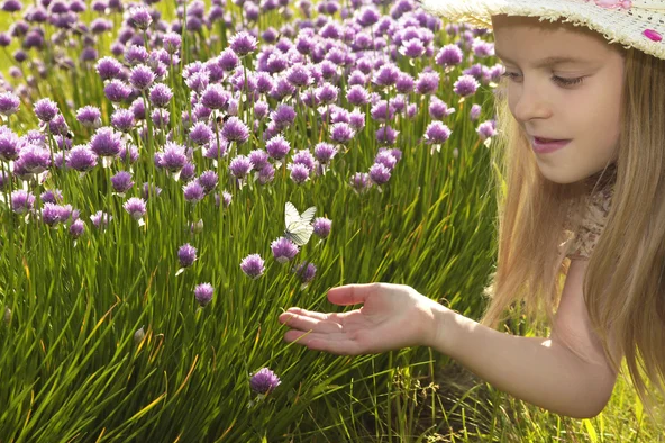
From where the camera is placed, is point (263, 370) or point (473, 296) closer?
point (263, 370)

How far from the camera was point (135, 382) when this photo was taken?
2375 millimetres

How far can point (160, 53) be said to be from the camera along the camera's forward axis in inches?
128

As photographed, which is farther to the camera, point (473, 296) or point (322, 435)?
point (473, 296)

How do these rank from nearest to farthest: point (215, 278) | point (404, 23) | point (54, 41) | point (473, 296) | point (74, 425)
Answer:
point (74, 425)
point (215, 278)
point (473, 296)
point (404, 23)
point (54, 41)

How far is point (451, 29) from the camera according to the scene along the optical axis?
191 inches

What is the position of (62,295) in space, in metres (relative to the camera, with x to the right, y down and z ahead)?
(-0.64, 0.17, 2.34)

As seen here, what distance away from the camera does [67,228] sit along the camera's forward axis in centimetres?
243

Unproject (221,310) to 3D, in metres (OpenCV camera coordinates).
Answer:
(-0.29, 0.23, 2.55)

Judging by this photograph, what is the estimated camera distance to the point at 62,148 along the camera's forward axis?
9.04 ft

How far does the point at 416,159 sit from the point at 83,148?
1375 millimetres

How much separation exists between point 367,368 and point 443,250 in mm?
474

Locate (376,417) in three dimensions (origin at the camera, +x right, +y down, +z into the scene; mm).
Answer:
(125, 551, 2780)

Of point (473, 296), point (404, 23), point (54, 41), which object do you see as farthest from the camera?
point (54, 41)

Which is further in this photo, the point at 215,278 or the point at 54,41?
the point at 54,41

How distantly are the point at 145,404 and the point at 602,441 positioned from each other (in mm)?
1325

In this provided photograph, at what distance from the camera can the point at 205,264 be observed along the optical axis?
8.27 feet

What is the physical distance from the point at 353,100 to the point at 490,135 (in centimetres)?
56

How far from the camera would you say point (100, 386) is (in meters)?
2.24

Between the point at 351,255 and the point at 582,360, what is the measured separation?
2.55ft

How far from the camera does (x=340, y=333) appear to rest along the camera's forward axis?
7.95ft

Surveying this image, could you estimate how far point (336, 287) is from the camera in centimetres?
257

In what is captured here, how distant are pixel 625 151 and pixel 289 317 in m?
0.90
